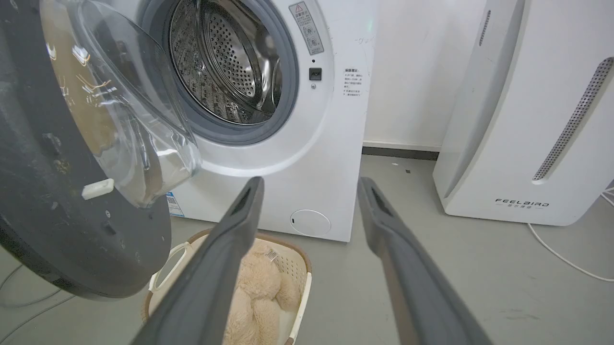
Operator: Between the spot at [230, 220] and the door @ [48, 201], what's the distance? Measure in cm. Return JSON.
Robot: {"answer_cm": 16.1}
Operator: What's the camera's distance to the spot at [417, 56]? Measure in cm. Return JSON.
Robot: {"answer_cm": 77.4}
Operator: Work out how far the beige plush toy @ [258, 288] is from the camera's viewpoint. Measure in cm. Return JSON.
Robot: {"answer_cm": 48.1}
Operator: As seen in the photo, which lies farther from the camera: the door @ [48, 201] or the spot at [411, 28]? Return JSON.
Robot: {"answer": "spot at [411, 28]"}
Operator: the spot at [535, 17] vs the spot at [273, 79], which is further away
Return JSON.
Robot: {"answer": "spot at [273, 79]"}
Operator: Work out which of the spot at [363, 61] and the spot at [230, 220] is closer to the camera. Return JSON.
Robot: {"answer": "spot at [230, 220]"}
